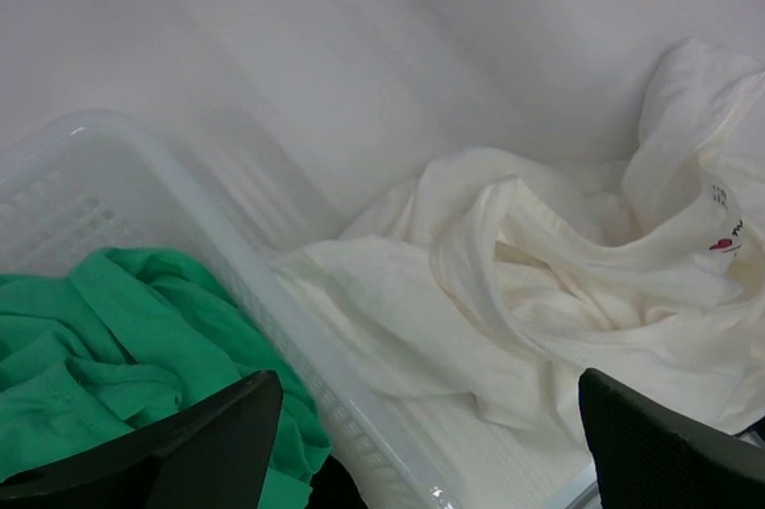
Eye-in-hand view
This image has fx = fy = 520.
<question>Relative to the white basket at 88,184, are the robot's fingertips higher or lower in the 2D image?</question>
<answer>The robot's fingertips are lower in the 2D image.</answer>
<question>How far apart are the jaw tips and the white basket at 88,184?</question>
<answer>About 0.249 m from the white basket at 88,184.</answer>
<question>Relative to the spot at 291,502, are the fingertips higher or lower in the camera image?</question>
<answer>The fingertips are higher in the camera image.</answer>
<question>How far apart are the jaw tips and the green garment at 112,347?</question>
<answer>About 0.179 m from the green garment at 112,347.</answer>
